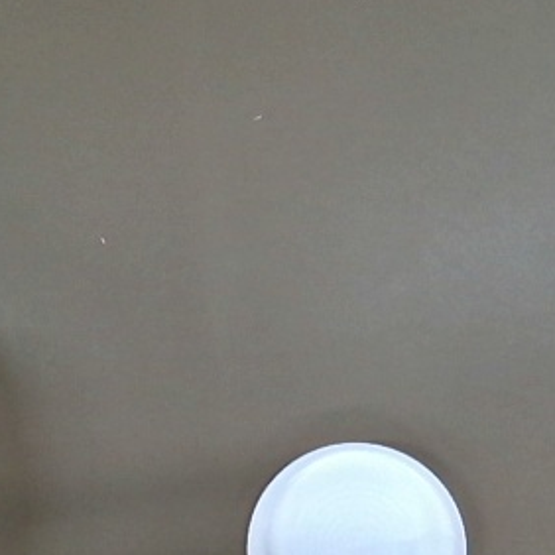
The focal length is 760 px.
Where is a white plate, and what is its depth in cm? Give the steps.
Position in the image: (357, 522)
Opposite edges: (248, 550), (465, 550)
Size in pixels = 465 - 248 = 217 px
Real size ≈ 18.3 cm
Depth = focal length × real size / size in pixels = 760 × 18.3 / 217 = 64.1 cm
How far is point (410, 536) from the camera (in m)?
0.65
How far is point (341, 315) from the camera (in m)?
0.64
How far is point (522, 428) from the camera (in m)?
0.64
